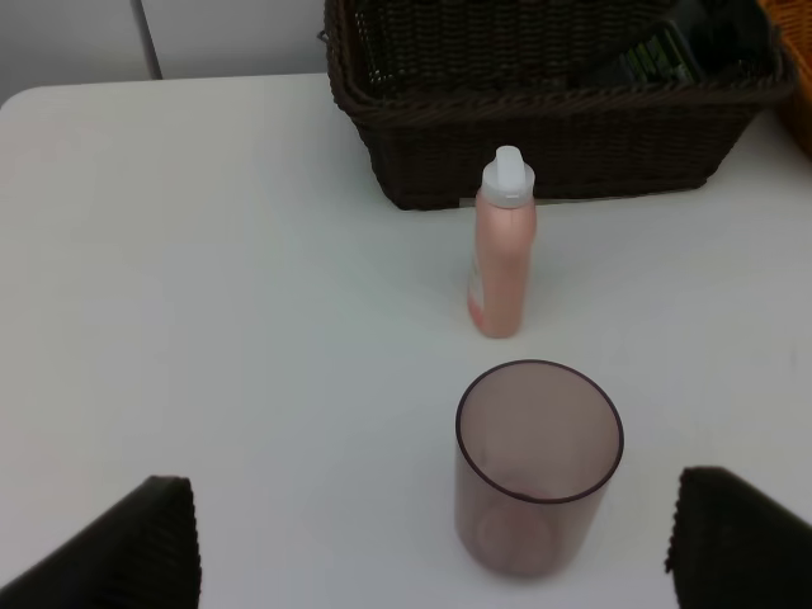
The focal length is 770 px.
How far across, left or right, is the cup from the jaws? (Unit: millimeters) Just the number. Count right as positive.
59

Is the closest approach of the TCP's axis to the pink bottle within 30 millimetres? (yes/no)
no

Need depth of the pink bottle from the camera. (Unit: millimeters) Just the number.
408

